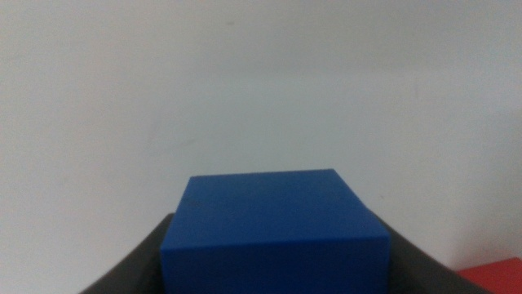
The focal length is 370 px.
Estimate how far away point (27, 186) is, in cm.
21.5
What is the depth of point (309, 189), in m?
0.12
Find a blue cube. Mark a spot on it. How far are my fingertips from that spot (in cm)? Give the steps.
Where the fingertips would meet: pixel (276, 237), depth ≈ 11.9 cm
Blue cube: pixel (273, 229), depth ≈ 9.3 cm
Ahead = object depth − fingertip depth = 9.3 − 11.9 = -2.6 cm
Right of the fingertips ≈ -0.2 cm
Down from the fingertips ≈ -0.8 cm
Straight-line distance = √(ahead² + right² + down²) = √((-2.6)² + (-0.2)² + (-0.8)²) = 2.7 cm
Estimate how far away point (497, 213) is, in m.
0.23
